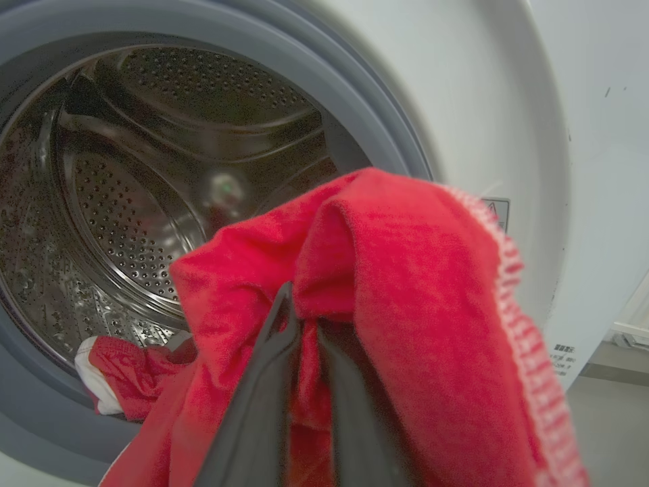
Operator: Is point 389,164 further back in the scene than point 230,34? Yes or no?
Robot: yes
Operator: Estimate the distance between the camera and point 17,438.
Robot: roughly 20.6 centimeters
Operator: How far would I have to move to get from point 389,164 to point 17,438 in a straight line?
Robot: roughly 30.0 centimeters
Operator: Point 557,92 — depth?
Robot: roughly 16.0 centimeters
Operator: How far does point 640,36 lie from the point of view of this shot?
Robot: roughly 15.6 centimeters
Operator: Depth of point 538,76 from the viewer?
Robot: roughly 15.9 centimeters
Operator: For this image, determine the depth of point 570,57.
Robot: roughly 15.4 centimeters
